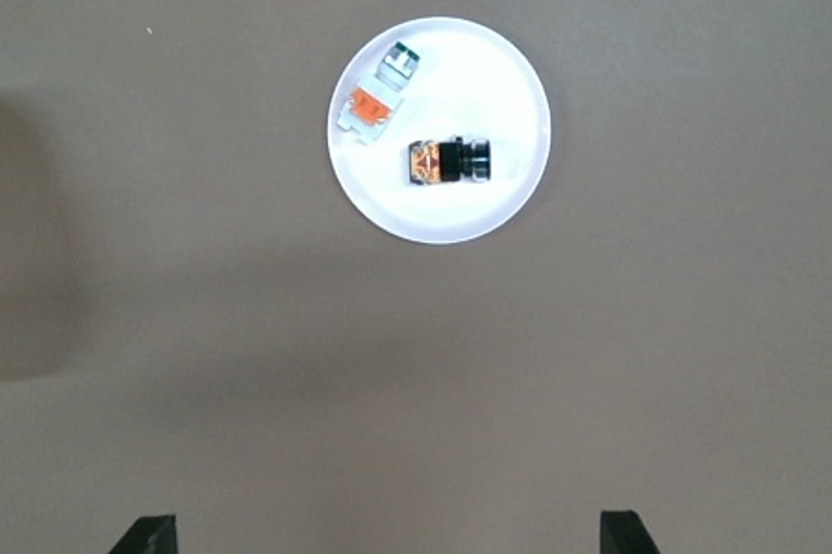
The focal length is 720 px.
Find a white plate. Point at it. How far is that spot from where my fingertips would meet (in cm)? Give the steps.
Where the fingertips would meet: at (388, 527), depth ≈ 16.4 cm
White plate: at (475, 88), depth ≈ 59.4 cm
Ahead = object depth - fingertip depth = 59.4 - 16.4 = 43.0 cm
Right of the fingertips ≈ 4.3 cm
Down from the fingertips ≈ -20.7 cm
Total distance = sqrt(ahead^2 + right^2 + down^2) = sqrt(43.0^2 + 4.3^2 + (-20.7)^2) = 47.9 cm
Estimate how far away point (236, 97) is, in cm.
60.6
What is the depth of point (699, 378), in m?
0.640
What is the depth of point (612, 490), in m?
0.662
